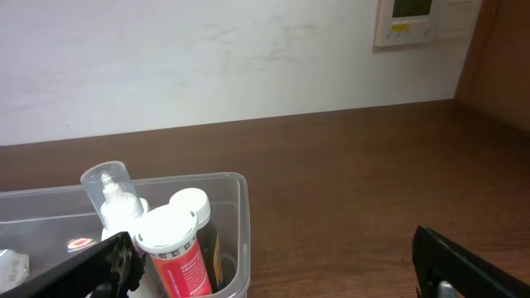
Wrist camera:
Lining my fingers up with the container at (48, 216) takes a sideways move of 9 in to the left.
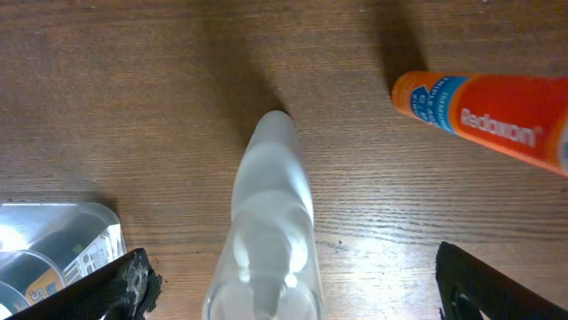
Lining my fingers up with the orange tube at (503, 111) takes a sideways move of 3 in to the right.
